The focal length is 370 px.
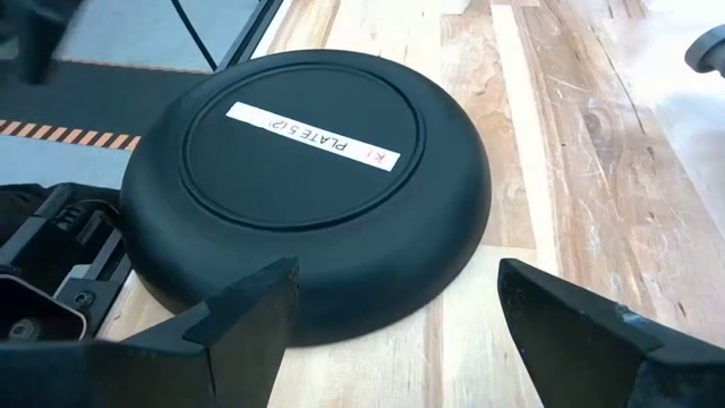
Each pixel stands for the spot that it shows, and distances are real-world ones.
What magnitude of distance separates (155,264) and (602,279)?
0.190m

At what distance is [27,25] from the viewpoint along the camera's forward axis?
0.180m

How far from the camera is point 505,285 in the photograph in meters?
0.102

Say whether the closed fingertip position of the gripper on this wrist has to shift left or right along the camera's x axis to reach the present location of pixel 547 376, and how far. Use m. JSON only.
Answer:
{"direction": "right", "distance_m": 0.031}

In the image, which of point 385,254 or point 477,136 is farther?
point 477,136

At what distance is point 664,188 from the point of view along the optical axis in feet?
0.624

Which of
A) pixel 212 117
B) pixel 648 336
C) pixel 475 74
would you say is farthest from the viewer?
pixel 475 74

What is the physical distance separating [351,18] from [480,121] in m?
0.153

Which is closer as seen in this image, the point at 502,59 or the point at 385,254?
the point at 385,254

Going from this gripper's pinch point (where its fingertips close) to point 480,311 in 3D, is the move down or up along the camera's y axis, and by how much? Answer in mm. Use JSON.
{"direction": "down", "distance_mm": 26}

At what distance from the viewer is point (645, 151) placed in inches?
8.16

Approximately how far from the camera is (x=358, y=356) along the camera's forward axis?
0.142 meters

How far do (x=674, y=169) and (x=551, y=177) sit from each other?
0.070m

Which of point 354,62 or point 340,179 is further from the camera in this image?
point 354,62

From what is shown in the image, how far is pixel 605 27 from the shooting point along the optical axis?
293 mm

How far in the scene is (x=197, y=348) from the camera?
0.183 ft

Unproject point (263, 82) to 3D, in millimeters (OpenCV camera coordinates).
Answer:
(-56, -69, 203)

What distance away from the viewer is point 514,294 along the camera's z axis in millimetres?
96

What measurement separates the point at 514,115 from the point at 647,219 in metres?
0.092

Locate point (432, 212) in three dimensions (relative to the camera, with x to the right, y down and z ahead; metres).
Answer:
(0.028, 0.003, 0.153)

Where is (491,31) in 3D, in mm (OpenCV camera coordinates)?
(101, -139, 289)

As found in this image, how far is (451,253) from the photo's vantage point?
0.503ft

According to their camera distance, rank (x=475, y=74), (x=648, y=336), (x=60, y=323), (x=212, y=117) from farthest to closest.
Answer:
(x=475, y=74), (x=212, y=117), (x=60, y=323), (x=648, y=336)

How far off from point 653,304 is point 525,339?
0.336ft

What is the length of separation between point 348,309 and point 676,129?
0.742 feet

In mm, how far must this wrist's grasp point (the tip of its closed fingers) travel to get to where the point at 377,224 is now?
40

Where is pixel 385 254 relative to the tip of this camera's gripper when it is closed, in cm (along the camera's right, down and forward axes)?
(-0.2, 0.1, 3.3)
